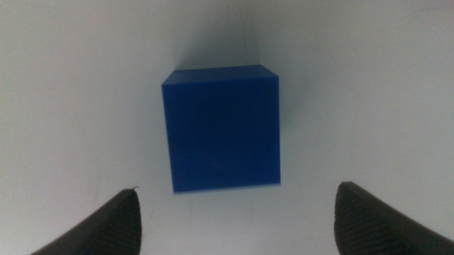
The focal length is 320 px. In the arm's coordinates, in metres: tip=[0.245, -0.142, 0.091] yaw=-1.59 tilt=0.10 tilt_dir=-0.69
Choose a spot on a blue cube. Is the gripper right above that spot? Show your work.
Blue cube: pixel (221, 100)
Spot straight below the gripper: (235, 178)
Gap right in the image ~ -0.004 m
Gap up in the image ~ 0.035 m
Image right, in the arm's axes = (cos(yaw), sin(yaw)) = (cos(-1.59), sin(-1.59)) = (-0.019, -1.000)
Image up, in the arm's axes = (-sin(yaw), cos(yaw)) = (1.000, -0.019)
Move = gap right * image right + gap up * image up = -0.004 * (-0.019, -1.000) + 0.035 * (1.000, -0.019) = (0.035, 0.003) m
Target = tip + move = (0.245, -0.142) + (0.035, 0.003) = (0.280, -0.139) m
Distance to move = sqrt(0.035**2 + 0.003**2) = 0.035 m
Lined up (within 0.02 m)? 0.035 >= 0.02, so no
